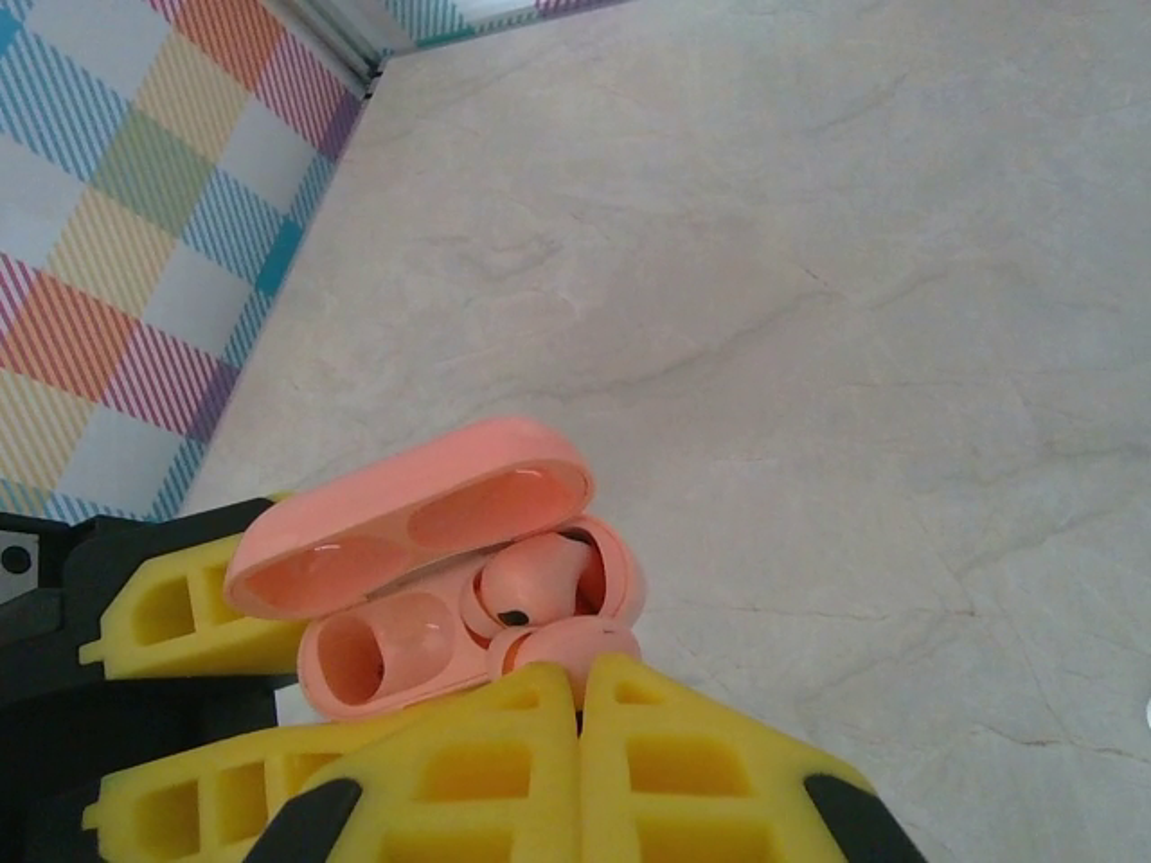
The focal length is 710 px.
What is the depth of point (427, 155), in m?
0.650
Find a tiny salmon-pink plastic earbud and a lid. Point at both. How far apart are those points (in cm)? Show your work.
Tiny salmon-pink plastic earbud: at (529, 585), depth ~ 10.7 cm
Lid: at (497, 480), depth ~ 10.8 cm
Difference in the image plane ~ 1.7 cm
Depth difference = 10.8 - 10.7 = 0.1 cm
Total distance = sqrt(difference in the image plane**2 + depth difference**2) = sqrt(1.7**2 + 0.1**2) = 1.7 cm
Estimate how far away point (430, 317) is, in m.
0.565
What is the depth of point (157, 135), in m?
0.658
